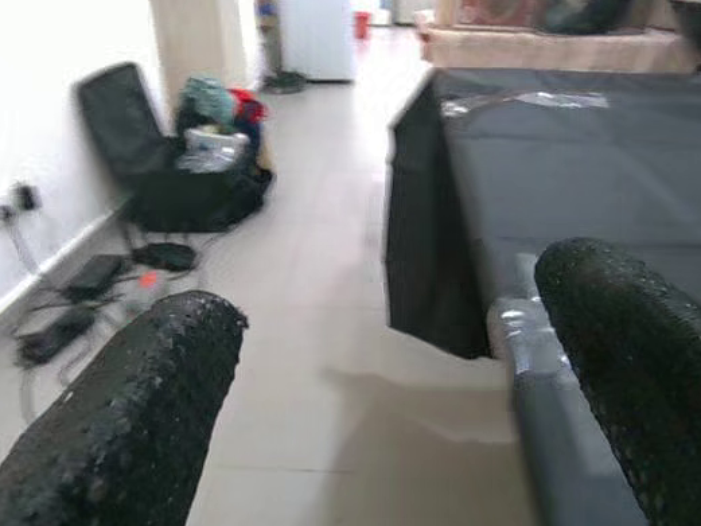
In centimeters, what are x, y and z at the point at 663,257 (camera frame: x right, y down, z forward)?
(19.2, -0.3, 33.2)

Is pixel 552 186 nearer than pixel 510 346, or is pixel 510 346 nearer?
pixel 510 346

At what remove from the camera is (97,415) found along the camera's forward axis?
0.208 ft

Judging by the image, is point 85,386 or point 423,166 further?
point 423,166

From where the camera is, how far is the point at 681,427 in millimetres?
66

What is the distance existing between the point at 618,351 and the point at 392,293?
103.2 cm

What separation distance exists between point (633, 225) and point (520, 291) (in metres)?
0.127

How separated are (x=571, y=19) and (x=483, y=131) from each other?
85.9cm

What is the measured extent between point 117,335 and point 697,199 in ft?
1.450

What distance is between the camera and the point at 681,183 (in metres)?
0.434

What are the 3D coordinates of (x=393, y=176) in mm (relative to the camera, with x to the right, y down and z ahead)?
(75, -149, 952)

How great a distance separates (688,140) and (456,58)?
840 millimetres

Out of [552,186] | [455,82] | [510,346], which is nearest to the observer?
[510,346]

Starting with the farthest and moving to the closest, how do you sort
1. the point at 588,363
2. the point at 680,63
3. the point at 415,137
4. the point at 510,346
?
the point at 680,63 > the point at 415,137 > the point at 510,346 > the point at 588,363

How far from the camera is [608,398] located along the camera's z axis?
8.2cm

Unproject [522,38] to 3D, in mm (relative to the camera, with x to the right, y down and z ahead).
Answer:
(393, -513, 1241)

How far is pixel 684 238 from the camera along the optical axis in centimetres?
35.3

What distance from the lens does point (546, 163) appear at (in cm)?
47.4

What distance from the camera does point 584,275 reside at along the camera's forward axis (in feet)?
0.295

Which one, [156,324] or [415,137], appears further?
[415,137]

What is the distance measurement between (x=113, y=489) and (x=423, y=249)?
93.5cm

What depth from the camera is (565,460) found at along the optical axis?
0.659ft

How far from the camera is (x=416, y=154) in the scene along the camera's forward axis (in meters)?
0.908
